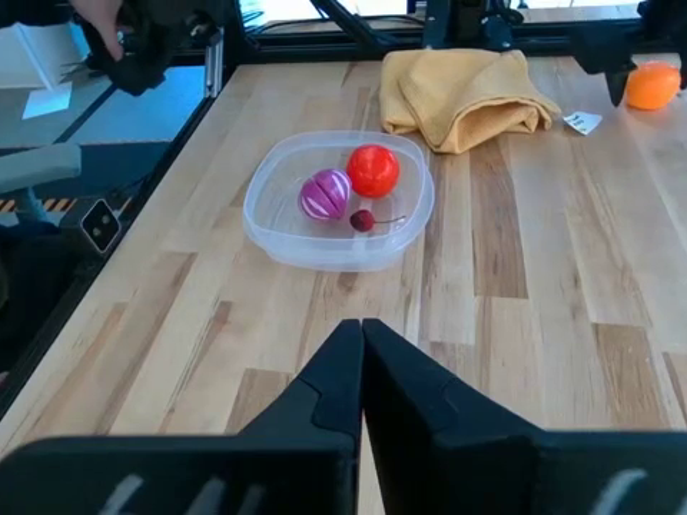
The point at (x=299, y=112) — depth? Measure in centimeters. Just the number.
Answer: 64.7
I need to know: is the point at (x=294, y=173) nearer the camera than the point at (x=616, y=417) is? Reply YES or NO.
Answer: NO
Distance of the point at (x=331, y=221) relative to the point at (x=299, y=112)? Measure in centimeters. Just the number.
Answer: 23.8
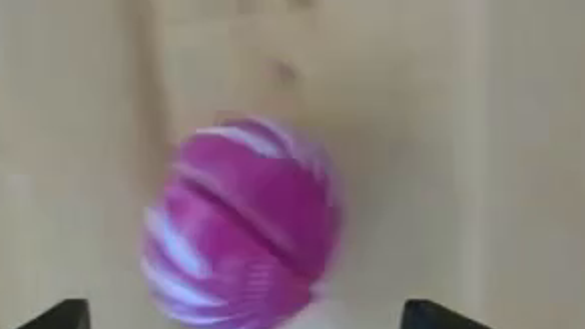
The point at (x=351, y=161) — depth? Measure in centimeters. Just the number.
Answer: 18.3
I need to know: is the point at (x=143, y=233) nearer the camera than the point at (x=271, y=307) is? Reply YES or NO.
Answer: NO
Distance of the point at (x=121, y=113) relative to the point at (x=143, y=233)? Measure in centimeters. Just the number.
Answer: 3.5
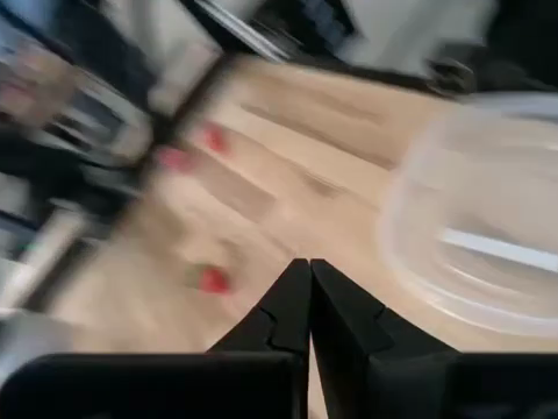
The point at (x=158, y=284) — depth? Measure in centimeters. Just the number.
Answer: 48.8
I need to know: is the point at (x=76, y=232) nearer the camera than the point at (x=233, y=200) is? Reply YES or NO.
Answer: NO
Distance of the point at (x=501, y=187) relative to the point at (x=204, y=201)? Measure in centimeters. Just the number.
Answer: 35.2
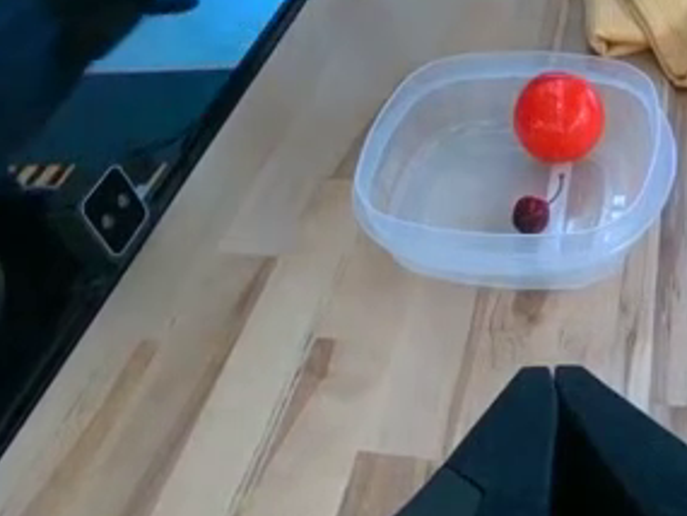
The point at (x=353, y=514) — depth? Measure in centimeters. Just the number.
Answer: 35.6
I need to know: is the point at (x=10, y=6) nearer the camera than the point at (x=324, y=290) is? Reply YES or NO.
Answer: YES
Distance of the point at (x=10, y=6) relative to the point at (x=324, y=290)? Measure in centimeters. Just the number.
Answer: 20.6
